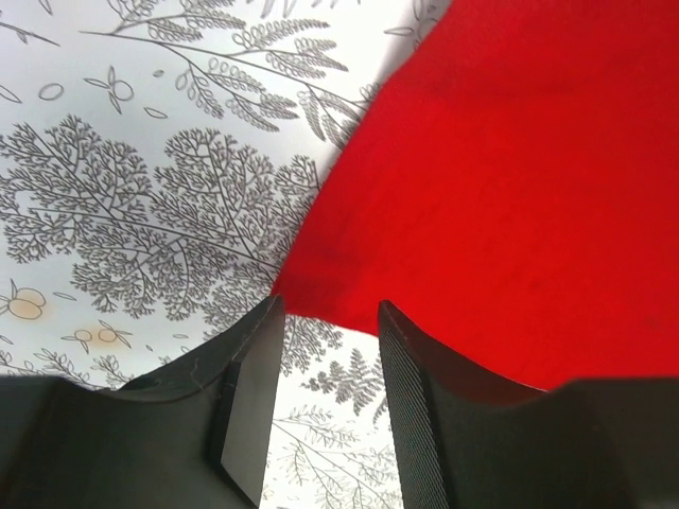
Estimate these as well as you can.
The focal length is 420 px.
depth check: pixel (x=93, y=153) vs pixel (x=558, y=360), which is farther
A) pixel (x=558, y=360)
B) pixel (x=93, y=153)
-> A)
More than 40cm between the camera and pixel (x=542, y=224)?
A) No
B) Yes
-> A)
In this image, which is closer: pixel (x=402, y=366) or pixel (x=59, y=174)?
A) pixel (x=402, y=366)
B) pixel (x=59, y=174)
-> A)
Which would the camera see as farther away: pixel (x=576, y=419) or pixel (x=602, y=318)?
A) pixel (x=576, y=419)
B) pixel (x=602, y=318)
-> B)
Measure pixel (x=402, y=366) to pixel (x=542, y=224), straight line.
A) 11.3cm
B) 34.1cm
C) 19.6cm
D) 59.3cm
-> A)
